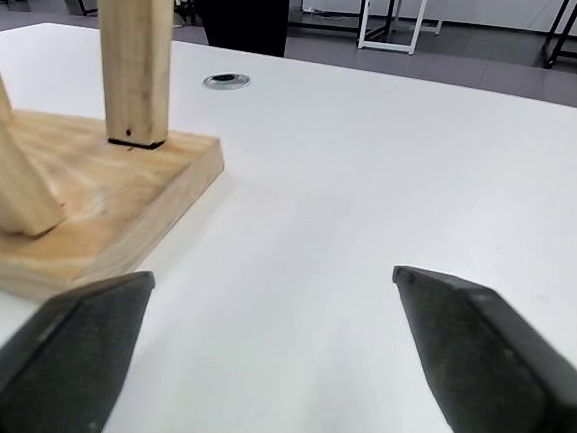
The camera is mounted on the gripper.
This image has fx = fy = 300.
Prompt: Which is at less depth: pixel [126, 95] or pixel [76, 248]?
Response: Pixel [76, 248].

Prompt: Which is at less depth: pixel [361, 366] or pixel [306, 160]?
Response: Pixel [361, 366].

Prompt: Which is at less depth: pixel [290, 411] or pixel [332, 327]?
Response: Pixel [290, 411].

